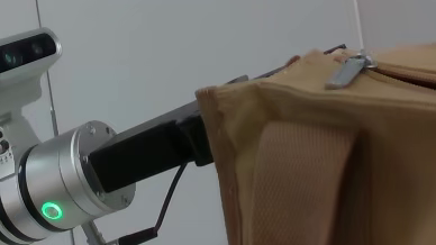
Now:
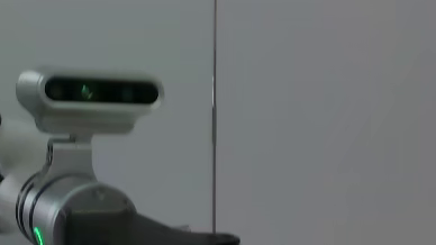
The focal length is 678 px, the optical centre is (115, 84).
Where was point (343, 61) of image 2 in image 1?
[167, 48]
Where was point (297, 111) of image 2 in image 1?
[133, 102]
